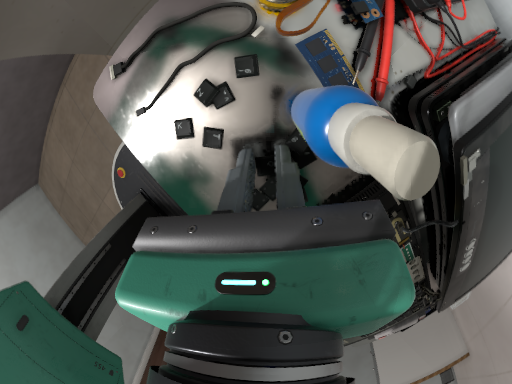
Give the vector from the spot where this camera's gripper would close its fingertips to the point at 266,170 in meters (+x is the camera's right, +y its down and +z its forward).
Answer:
(0.001, 0.011, 0.005)

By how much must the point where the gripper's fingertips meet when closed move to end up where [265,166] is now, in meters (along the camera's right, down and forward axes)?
(0.000, 0.007, 0.003)

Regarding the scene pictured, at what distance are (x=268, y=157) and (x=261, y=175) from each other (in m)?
0.017

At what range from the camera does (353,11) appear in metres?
0.096

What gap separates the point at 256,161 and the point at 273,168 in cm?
1.5

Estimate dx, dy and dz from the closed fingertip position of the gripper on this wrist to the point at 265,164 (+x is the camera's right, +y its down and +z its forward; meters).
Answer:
(0.000, 0.006, 0.002)

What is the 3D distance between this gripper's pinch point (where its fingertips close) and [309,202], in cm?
6.0

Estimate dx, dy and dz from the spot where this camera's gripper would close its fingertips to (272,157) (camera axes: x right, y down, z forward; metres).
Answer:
(0.006, 0.000, -0.001)

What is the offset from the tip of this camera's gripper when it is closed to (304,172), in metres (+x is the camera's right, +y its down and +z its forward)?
(0.034, 0.012, 0.005)

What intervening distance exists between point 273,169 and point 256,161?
16 mm

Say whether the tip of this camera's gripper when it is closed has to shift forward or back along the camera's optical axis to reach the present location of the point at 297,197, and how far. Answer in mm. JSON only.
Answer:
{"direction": "back", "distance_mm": 60}

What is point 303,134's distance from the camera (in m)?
0.088

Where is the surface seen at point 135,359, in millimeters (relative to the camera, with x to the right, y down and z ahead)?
(-1195, 1661, 1187)

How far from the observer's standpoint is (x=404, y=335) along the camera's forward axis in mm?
748

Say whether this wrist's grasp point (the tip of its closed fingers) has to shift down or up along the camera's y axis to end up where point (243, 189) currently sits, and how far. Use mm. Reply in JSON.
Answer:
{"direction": "down", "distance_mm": 27}

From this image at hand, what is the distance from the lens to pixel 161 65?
0.432ft

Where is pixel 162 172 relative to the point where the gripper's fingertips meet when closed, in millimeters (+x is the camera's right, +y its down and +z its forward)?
(-100, 10, 18)

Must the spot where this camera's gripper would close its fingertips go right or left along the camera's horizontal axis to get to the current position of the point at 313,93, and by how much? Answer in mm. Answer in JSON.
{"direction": "right", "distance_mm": 19}

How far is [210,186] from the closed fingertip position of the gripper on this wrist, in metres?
0.059

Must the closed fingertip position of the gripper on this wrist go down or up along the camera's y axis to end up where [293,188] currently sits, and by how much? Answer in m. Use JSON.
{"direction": "down", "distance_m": 0.027}
